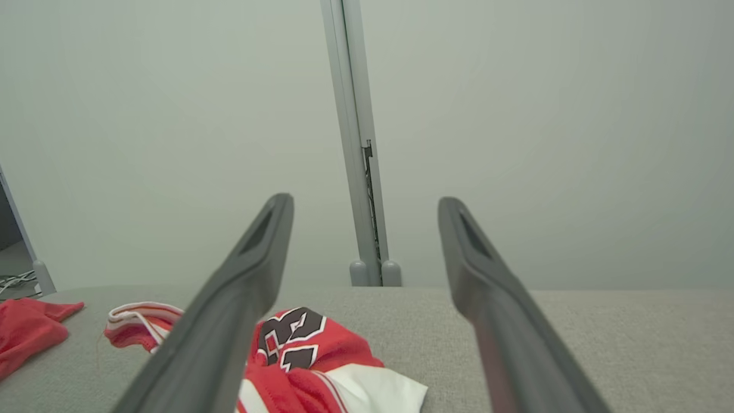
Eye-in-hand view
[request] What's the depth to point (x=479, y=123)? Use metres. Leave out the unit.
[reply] 0.652
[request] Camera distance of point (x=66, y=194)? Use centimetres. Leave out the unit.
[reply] 94.1
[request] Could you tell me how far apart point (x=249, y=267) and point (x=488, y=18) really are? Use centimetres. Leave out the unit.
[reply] 64.6
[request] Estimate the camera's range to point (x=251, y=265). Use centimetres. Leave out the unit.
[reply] 8.1
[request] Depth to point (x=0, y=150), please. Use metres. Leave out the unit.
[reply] 0.947
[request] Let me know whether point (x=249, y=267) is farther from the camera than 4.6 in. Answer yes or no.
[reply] no
